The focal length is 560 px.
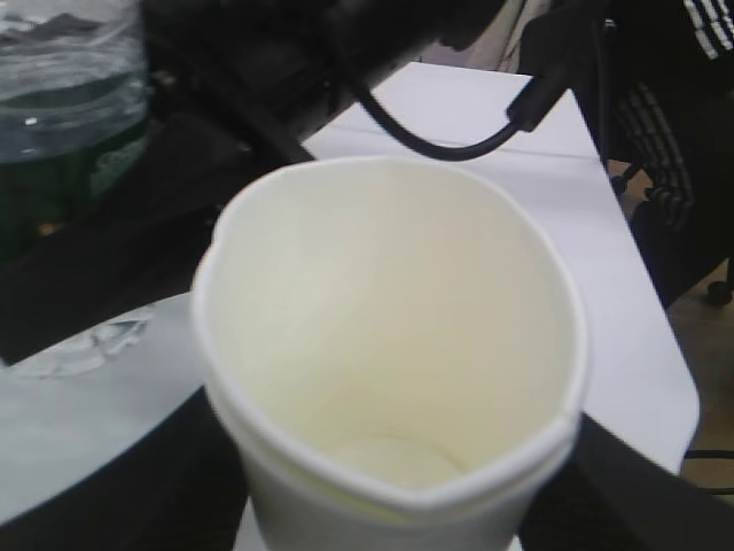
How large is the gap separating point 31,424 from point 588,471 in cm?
20.0

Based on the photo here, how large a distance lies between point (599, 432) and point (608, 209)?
317mm

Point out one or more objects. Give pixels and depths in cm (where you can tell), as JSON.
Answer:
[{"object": "cup", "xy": [390, 333], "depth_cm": 13.3}, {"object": "bottle", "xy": [69, 126]}]

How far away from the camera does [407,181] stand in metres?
0.110

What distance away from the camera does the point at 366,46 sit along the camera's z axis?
8.64 inches

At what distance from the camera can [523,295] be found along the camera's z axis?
9.9 centimetres

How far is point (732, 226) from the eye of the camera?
3.238ft

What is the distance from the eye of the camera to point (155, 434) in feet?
0.295

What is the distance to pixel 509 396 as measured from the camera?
109 millimetres

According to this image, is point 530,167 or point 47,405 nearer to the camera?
point 47,405

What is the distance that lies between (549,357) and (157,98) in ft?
0.485

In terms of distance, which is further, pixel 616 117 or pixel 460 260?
pixel 616 117

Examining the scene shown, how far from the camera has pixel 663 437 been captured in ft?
0.776

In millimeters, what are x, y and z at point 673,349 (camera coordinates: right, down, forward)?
(150, 45, 278)

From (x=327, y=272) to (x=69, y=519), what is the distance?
6.6cm

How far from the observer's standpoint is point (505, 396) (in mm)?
110

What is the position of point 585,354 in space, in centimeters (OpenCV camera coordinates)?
(3.2, 1.4, 8.2)

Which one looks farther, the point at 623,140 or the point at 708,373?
the point at 708,373
